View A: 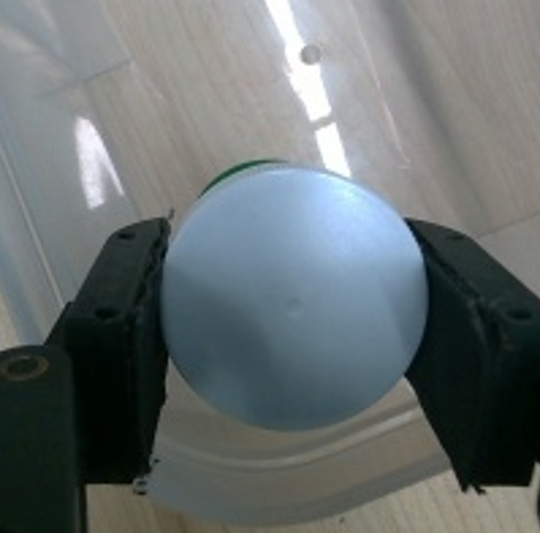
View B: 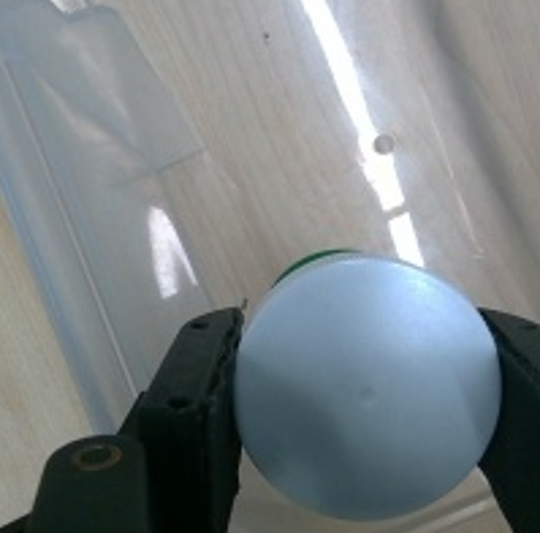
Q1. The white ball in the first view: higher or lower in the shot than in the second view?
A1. Higher.

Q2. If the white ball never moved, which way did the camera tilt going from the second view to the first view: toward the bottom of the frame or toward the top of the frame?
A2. Toward the bottom of the frame.

